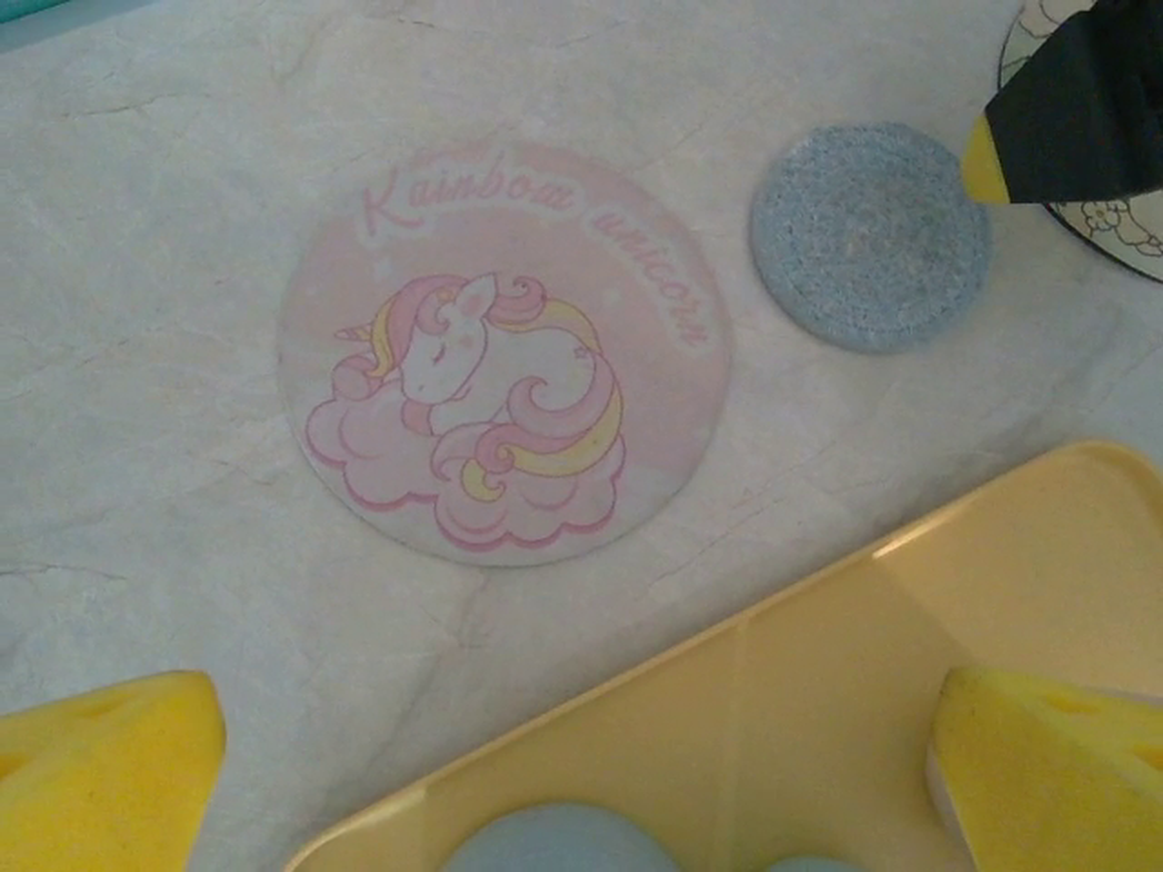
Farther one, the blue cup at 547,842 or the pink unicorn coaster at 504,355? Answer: The pink unicorn coaster
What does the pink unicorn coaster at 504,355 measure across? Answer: 18.3 centimeters
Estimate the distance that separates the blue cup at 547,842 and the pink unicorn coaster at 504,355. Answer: 17.6 centimeters
